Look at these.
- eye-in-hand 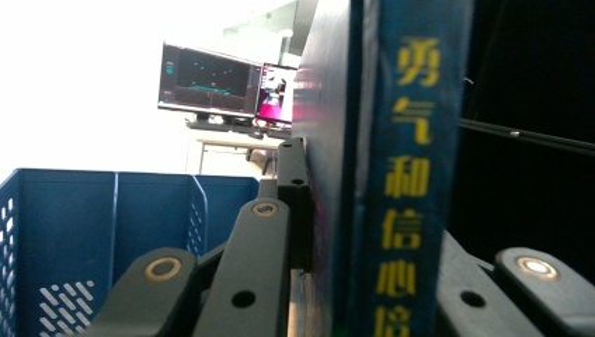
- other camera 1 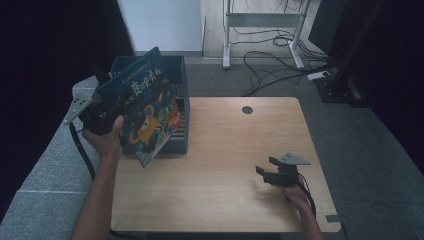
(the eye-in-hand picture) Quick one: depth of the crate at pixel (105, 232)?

34 cm

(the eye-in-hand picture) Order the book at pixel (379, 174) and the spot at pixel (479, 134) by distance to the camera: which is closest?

the book at pixel (379, 174)

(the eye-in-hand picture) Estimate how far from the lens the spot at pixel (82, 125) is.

141 cm

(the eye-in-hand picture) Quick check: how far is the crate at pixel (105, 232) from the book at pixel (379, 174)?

38 cm

